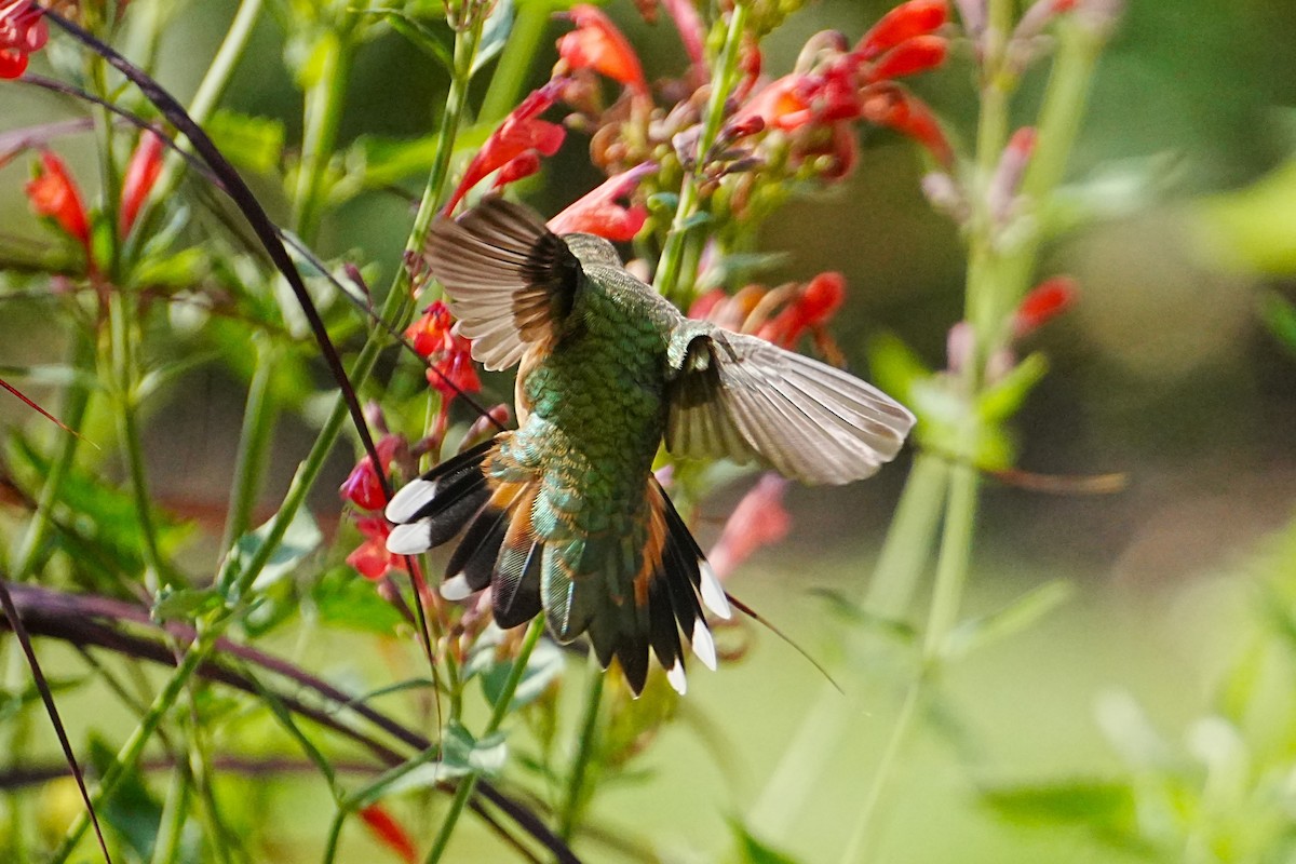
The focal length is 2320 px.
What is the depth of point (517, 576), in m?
0.31
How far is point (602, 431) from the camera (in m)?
0.33
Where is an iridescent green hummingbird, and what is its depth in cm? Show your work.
Position in the image: (608, 440)
Opposite edges: (429, 265), (728, 606)
Size in the image = √((728 - 429)² + (606 - 265)²) = 454 px
True size ≈ 6.3 cm
Depth = focal length × true size / size in the image = 2320 × 6.3 / 454 = 32.2 cm
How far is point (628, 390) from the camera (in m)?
0.33
